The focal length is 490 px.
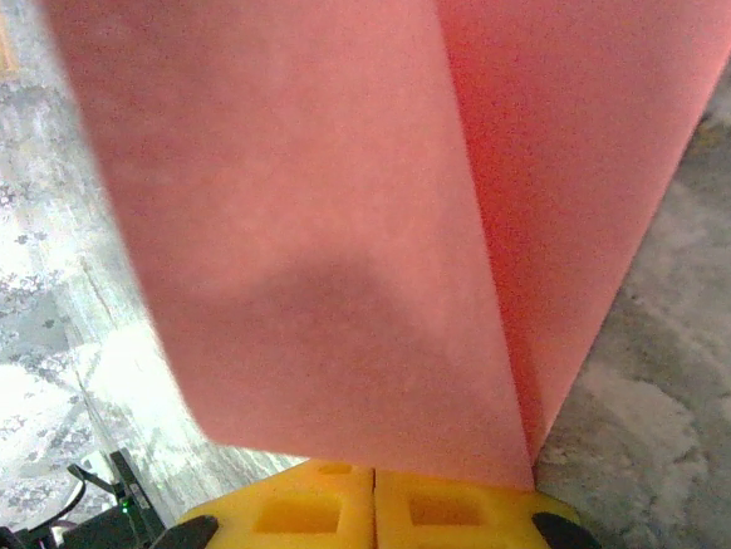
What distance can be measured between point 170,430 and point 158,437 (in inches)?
1.79

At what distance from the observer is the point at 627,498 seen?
0.057m

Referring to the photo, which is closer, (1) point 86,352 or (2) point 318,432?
(2) point 318,432

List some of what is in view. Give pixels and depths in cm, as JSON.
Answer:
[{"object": "paper", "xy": [347, 201], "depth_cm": 5.4}]

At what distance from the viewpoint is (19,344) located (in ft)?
2.075

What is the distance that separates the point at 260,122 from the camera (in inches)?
2.03

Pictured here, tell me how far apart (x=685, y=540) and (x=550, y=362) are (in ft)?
0.077

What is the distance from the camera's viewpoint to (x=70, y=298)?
1.536 ft

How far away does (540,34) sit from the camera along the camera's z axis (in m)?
0.046

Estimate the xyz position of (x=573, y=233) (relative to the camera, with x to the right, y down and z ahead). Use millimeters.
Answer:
(21, -4, 50)

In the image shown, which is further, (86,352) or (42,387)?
(42,387)

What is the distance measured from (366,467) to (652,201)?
55mm

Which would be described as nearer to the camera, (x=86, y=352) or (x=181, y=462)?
(x=181, y=462)

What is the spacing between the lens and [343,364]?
0.063 metres

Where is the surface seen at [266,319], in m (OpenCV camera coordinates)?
(-0.012, 0.006, 0.061)

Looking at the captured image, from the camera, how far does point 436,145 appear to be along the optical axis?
0.052m

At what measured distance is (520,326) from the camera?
58 mm
